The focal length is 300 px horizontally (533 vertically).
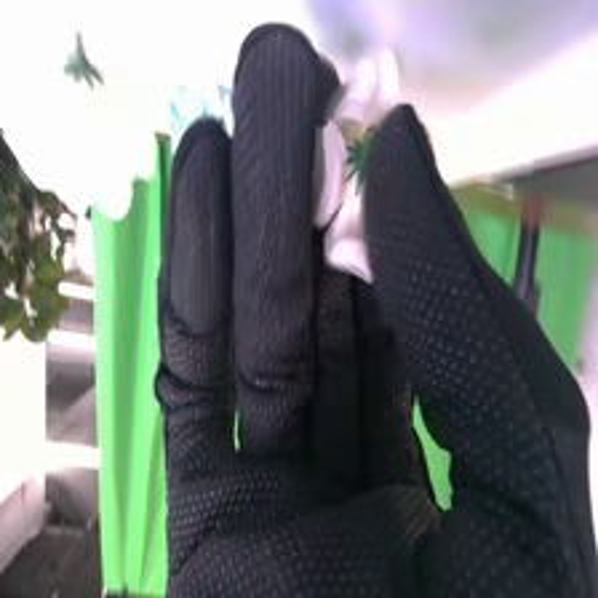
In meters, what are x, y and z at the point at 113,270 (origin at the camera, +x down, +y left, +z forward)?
(-0.058, 0.735, 1.168)

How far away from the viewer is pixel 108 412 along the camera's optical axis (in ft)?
3.96

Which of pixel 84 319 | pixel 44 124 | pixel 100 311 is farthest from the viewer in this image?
pixel 84 319

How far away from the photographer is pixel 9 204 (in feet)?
7.21

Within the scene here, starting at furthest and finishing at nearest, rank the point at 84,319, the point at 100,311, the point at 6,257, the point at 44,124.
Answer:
1. the point at 84,319
2. the point at 6,257
3. the point at 100,311
4. the point at 44,124

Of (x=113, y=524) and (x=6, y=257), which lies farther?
(x=6, y=257)

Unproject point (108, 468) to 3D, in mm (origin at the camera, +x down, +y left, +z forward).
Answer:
(395, 795, 1225)

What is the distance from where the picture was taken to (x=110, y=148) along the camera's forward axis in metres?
0.14

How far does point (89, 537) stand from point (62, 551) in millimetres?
197

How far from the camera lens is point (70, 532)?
9.432 feet

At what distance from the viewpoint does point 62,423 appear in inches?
132.59

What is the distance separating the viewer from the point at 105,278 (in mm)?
1168

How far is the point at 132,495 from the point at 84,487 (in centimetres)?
244.3

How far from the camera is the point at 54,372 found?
11.299ft

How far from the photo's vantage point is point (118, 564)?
50.51 inches

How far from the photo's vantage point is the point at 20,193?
2.24 m

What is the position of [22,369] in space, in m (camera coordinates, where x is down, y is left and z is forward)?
(0.387, 2.651, 2.837)

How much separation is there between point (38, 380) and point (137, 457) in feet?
8.83

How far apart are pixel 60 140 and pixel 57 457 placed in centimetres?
395.5

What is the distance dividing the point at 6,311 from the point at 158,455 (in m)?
1.96

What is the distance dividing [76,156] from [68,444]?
392.2 centimetres

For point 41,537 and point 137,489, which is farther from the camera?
point 41,537

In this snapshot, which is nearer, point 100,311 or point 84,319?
point 100,311
